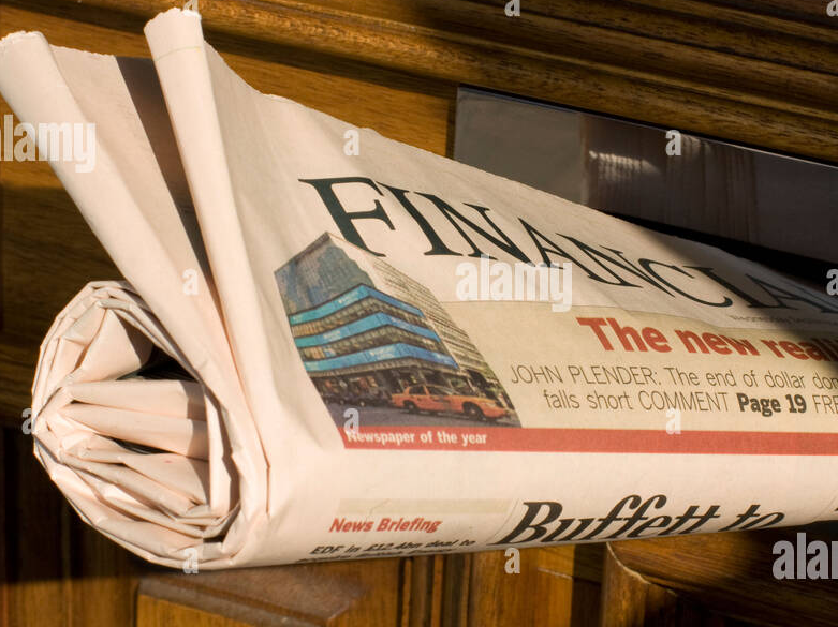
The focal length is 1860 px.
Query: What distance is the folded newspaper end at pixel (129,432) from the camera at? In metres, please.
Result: It's roughly 0.483 metres from the lens.
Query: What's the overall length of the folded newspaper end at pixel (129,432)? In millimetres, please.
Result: Best guess, 75 millimetres.
